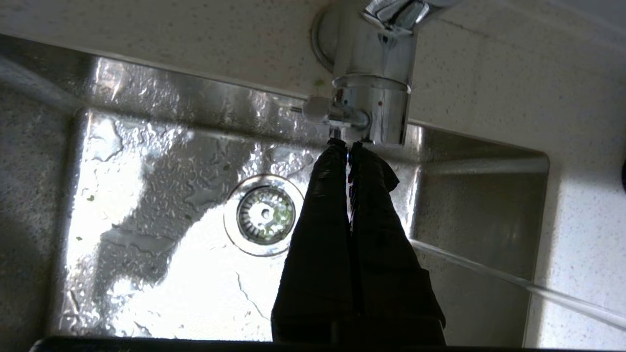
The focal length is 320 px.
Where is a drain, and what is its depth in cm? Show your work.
Location: (264, 204)
Opposite edges: (247, 253), (274, 175)
Apparent size = √((274 − 247)² + (253 − 175)²) = 83 px
Real size ≈ 11.4 cm
Depth = focal length × real size / apparent size = 320 × 11.4 / 83 = 44.0 cm
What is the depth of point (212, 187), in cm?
42.4
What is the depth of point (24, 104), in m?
0.274
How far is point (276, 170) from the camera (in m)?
0.445
